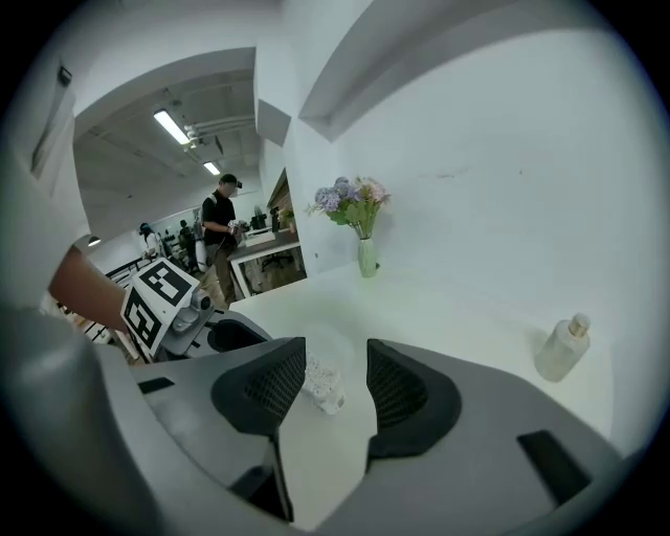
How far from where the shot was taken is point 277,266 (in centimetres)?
346.0

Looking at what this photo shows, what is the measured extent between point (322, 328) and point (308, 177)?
70.8 centimetres

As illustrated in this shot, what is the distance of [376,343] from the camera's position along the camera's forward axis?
3.40 inches

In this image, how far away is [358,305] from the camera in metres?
0.395

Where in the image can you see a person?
[220,226]

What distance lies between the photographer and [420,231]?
0.446 metres

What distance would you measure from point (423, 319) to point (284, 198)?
2.611m

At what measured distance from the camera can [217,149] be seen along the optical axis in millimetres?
2704

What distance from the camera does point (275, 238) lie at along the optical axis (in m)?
1.766

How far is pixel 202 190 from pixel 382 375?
238.11 inches

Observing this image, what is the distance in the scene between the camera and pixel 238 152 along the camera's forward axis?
341.1 centimetres

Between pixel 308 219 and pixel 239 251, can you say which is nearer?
pixel 308 219

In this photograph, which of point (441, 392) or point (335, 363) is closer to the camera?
point (441, 392)

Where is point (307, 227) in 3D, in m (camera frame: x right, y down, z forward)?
(-0.164, -0.205, 0.870)

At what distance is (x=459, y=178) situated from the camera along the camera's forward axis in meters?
0.293

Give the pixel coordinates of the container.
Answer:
[325,389]

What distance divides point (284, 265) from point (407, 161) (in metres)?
3.371

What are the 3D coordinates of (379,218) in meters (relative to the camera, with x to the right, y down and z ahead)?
(0.167, -0.179, 0.593)

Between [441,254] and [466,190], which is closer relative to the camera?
[466,190]
